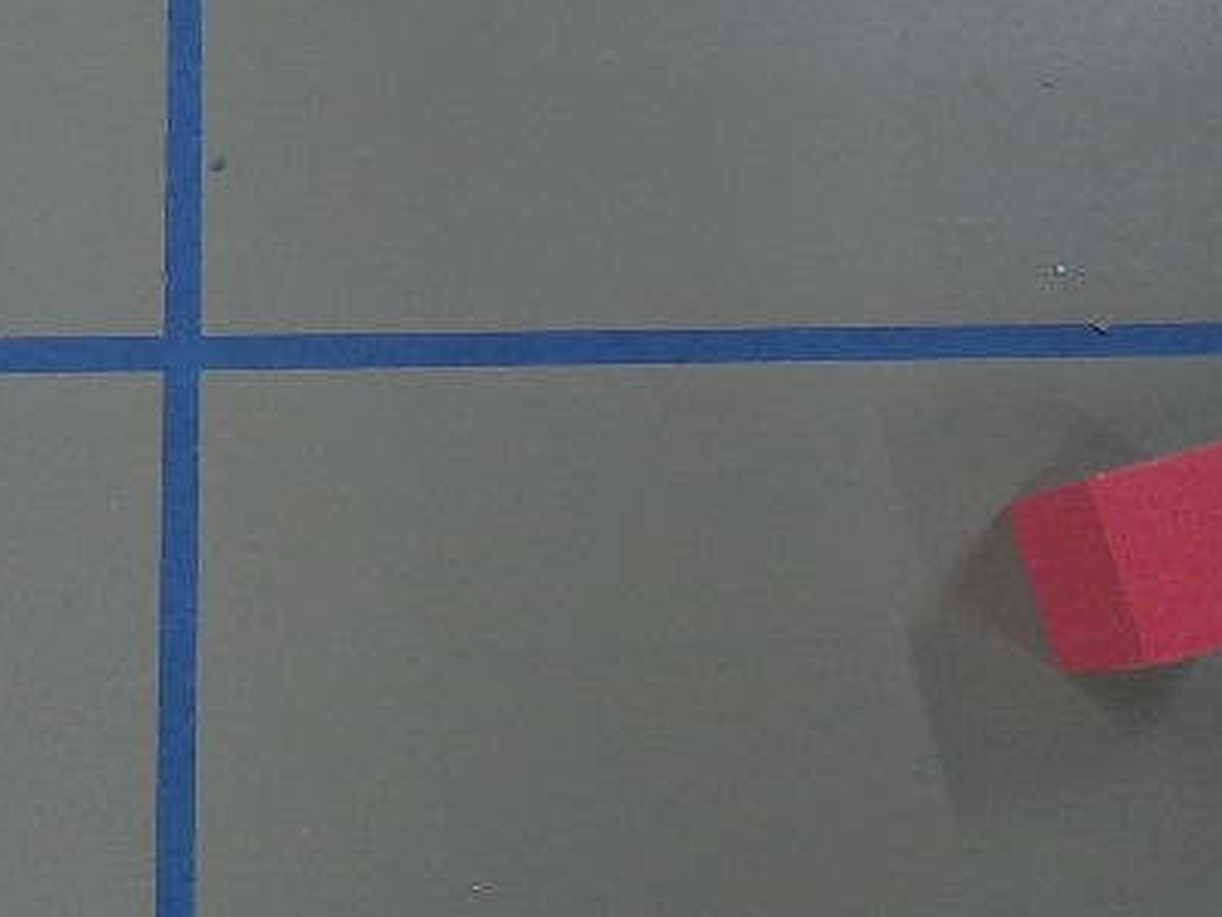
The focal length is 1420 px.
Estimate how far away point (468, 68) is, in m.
0.421
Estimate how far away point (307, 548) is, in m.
0.392
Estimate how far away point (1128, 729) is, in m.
0.401
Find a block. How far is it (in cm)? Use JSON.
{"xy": [1165, 557], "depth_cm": 35.8}
